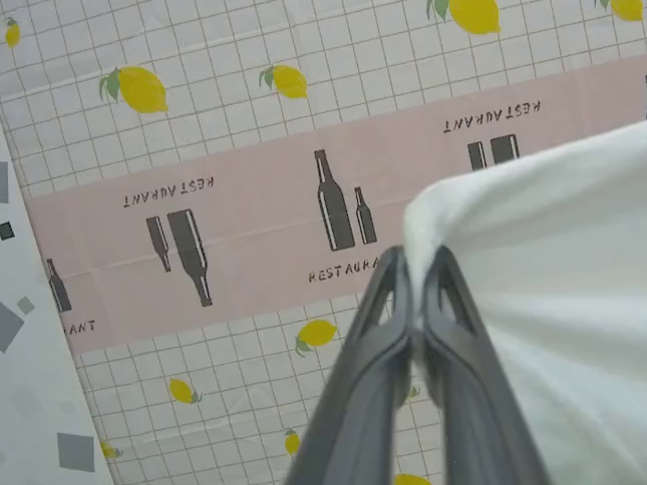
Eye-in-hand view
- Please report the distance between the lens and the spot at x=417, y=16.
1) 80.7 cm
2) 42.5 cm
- 1
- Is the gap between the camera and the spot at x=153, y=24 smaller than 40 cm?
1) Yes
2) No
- 2
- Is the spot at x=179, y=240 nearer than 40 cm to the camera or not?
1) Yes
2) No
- 2
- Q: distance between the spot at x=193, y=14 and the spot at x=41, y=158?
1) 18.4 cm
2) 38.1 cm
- 2
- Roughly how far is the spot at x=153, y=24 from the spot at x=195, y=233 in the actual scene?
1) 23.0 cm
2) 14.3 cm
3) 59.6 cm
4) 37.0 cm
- 4
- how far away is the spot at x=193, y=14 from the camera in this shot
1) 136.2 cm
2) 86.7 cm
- 2
